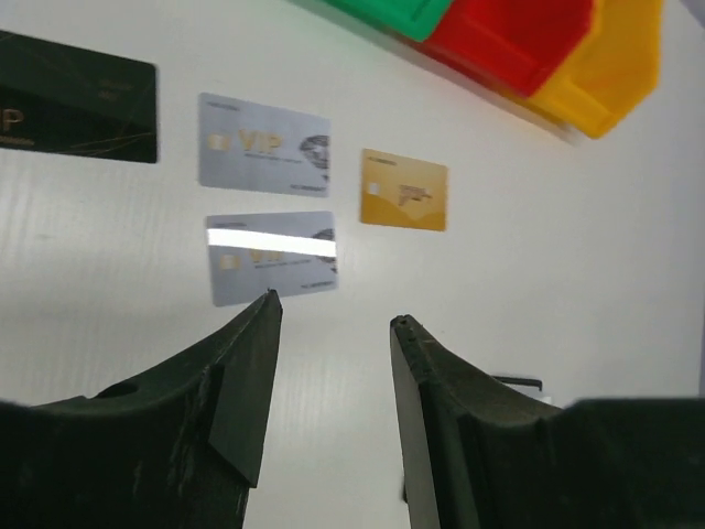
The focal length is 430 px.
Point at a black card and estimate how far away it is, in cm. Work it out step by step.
Position in the image: (77, 101)
Endpoints: (72, 155), (83, 49)
Size in the image = sqrt((83 - 72)^2 + (155 - 49)^2) = 107 px
True size ≈ 5.3 cm
Distance = focal length * true size / size in the image = 430 * 5.3 / 107 = 21.3 cm
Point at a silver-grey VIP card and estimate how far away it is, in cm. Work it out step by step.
Position in the image: (256, 148)
Endpoints: (200, 139), (328, 151)
Size in the image = sqrt((328 - 200)^2 + (151 - 139)^2) = 129 px
True size ≈ 8.3 cm
Distance = focal length * true size / size in the image = 430 * 8.3 / 129 = 27.7 cm
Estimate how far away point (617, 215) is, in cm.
51.3
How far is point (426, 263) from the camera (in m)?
0.343
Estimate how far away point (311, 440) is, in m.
0.289
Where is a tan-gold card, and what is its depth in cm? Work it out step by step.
Position in the image: (404, 190)
Endpoints: (400, 226), (407, 158)
Size in the image = sqrt((407 - 400)^2 + (226 - 158)^2) = 68 px
True size ≈ 5.2 cm
Distance = focal length * true size / size in the image = 430 * 5.2 / 68 = 32.9 cm
